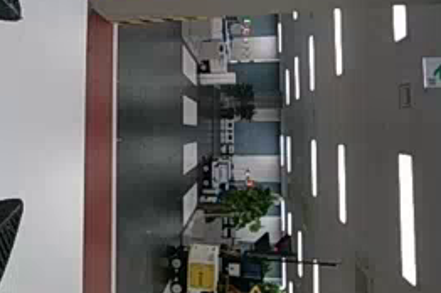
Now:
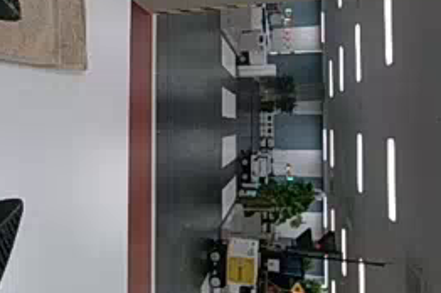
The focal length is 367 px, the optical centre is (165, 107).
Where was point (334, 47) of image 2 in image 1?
[290, 57]
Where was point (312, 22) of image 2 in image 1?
[270, 33]
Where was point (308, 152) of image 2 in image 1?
[267, 158]
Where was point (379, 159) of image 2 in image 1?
[331, 164]
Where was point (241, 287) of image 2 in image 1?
[201, 292]
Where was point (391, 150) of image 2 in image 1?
[341, 156]
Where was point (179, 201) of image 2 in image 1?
[140, 208]
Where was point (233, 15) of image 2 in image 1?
[193, 25]
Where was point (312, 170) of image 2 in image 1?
[270, 176]
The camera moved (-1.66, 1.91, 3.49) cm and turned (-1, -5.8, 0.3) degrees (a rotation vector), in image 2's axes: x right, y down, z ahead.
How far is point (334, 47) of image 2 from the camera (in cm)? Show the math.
Match in image 1: (290, 57)
Lens distortion: small
With the camera's turn undone = (290, 57) rotated by (1, 5.8, -0.3) degrees = (333, 47)
Shift in x = 333 − 334 = -1 px, too small to triangulate
Estimated depth ≈ 846.4 cm
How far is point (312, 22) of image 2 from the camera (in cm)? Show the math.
Match in image 1: (270, 33)
Lens distortion: small
With the camera's turn undone = (270, 33) rotated by (1, 5.8, -0.3) degrees = (312, 23)
Shift in y = 23 − 22 = 1 px, too small to triangulate
Estimated depth ≈ 882.0 cm
